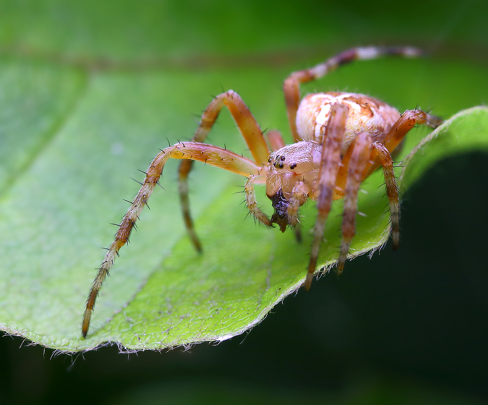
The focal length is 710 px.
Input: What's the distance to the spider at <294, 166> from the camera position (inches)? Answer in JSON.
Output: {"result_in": 1.6}
